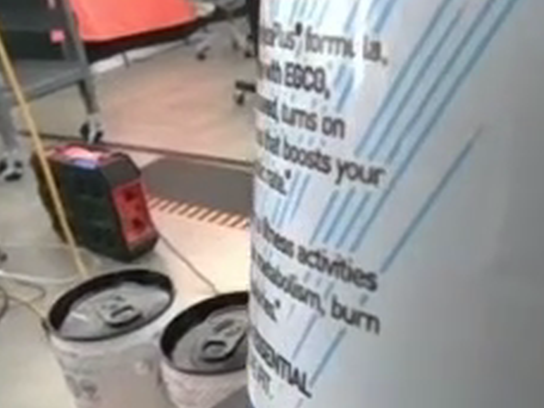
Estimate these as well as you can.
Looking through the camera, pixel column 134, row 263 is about 3.114 m away.
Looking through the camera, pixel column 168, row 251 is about 3.126 m away.
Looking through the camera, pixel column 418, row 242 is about 0.060 m away.
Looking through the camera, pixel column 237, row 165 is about 3.844 m away.
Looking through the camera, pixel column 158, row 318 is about 0.327 m away.
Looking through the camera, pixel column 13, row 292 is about 3.057 m away.
